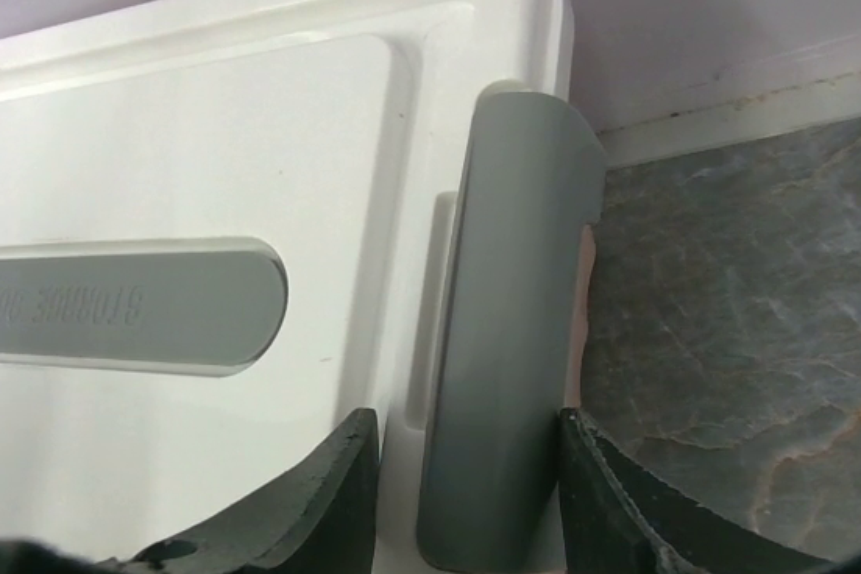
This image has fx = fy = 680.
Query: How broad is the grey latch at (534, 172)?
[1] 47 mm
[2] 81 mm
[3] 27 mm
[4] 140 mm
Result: [3]
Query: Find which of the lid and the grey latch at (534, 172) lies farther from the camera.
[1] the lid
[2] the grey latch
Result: [1]
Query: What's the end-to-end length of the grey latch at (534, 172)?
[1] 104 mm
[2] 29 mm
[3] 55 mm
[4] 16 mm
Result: [1]
